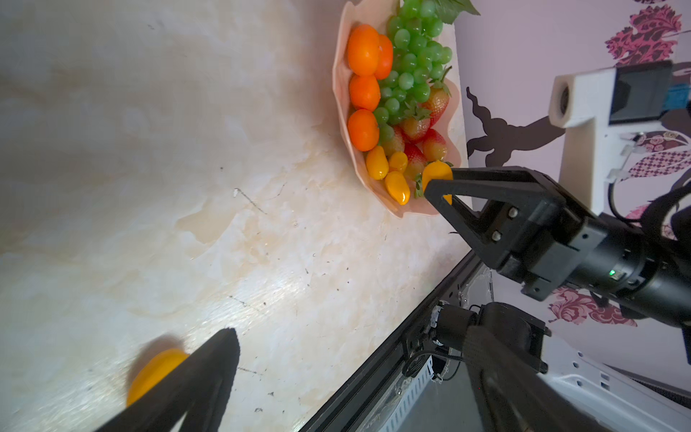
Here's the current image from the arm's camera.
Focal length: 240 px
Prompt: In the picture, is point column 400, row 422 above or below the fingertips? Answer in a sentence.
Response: Point column 400, row 422 appears below the fingertips in the picture.

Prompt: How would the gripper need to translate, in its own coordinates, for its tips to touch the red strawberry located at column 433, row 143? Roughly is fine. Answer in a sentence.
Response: The three-part move needed to put the fingertips on the red strawberry located at column 433, row 143 is 115 millimeters right, 14 millimeters up and 264 millimeters forward.

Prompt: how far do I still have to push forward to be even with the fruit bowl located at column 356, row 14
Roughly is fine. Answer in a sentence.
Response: The remaining forward travel before the fingers are even with the fruit bowl is 227 millimeters.

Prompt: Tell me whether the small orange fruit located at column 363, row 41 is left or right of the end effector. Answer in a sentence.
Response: To reach the small orange fruit located at column 363, row 41, the hand has to go right.

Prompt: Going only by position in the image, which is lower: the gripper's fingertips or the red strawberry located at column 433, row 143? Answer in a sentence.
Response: In the image, the gripper's fingertips appear lower than the red strawberry located at column 433, row 143.

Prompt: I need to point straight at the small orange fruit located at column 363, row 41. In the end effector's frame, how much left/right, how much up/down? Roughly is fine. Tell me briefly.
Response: Move 15 millimeters right and 117 millimeters up.

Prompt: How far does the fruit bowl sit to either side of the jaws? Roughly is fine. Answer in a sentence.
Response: To line the gripper up with the fruit bowl, it needs to move 9 millimeters right.

